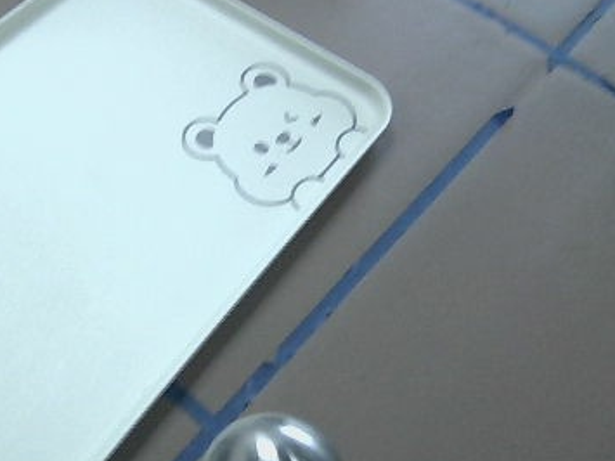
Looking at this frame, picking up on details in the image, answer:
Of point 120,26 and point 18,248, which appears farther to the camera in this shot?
point 120,26

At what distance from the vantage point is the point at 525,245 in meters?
0.535

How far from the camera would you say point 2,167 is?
0.501 metres

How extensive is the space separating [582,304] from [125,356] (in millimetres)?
280

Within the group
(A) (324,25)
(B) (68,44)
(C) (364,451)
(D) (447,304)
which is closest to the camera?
(C) (364,451)

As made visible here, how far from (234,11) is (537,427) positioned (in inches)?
14.28

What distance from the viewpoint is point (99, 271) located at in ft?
1.541

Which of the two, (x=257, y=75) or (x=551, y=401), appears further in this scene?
(x=257, y=75)

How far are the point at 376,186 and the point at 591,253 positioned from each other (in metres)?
0.142

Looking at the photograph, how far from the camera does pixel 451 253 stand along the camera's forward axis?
52.2cm

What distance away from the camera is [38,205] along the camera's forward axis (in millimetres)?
490

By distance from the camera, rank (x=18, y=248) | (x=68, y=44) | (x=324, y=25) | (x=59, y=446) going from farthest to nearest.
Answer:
1. (x=324, y=25)
2. (x=68, y=44)
3. (x=18, y=248)
4. (x=59, y=446)

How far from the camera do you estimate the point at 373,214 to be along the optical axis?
0.530 metres

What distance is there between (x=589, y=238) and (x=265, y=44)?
0.862 ft

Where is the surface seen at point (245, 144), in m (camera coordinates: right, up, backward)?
(-0.042, 0.058, -0.544)

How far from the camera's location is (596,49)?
2.156 feet

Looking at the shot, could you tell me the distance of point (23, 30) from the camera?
57.1 cm

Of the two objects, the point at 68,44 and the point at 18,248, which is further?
the point at 68,44

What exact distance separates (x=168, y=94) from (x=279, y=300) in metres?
0.177

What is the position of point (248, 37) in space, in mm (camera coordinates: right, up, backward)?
(-44, 144, -603)

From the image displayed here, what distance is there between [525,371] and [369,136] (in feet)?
0.615

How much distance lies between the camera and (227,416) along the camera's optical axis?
1.425 ft

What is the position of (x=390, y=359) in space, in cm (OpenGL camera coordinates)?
(4.7, -7.4, -47.2)
